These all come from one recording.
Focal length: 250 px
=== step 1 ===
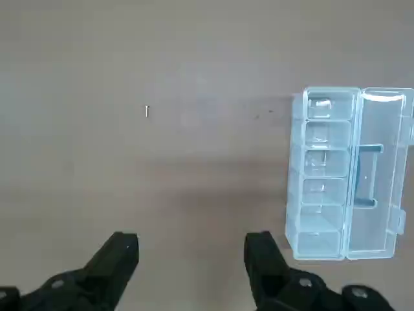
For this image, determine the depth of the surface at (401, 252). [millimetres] 626mm
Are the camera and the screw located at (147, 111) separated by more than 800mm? No
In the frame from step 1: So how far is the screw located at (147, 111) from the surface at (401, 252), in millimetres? 720mm
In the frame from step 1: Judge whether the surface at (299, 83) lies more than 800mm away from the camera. No
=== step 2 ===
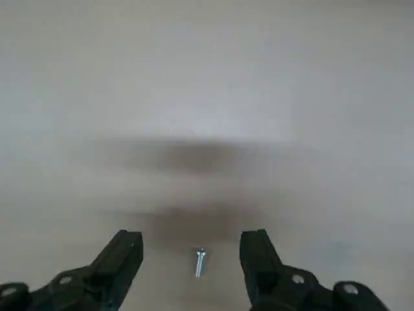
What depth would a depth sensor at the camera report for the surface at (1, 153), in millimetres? 243mm
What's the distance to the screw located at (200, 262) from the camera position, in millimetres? 251mm
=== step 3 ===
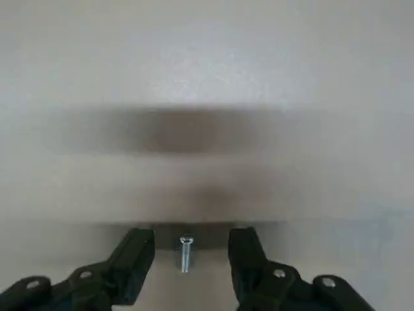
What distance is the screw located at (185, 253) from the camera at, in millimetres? 166mm
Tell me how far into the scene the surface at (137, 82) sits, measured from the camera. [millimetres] 151mm
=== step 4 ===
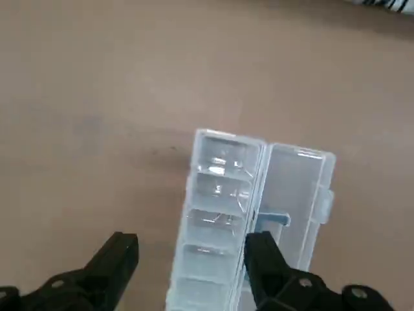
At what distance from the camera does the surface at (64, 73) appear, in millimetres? 448mm
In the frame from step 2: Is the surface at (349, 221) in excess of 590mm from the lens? No
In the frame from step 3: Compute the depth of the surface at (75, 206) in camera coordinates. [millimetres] 164mm
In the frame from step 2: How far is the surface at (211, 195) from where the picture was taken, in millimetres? 247mm
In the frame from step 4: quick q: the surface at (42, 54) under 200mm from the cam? No
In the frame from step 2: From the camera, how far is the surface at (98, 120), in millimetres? 241mm
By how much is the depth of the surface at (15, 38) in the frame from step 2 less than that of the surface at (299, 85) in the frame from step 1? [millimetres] 333mm
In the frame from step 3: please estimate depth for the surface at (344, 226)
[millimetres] 170mm
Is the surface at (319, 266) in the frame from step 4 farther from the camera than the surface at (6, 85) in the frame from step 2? Yes
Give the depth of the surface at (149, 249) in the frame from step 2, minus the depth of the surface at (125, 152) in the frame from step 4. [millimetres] -215mm
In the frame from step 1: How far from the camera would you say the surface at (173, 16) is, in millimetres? 549mm
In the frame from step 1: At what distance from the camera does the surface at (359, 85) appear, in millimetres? 565mm
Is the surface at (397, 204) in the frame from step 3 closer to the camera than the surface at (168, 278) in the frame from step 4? Yes
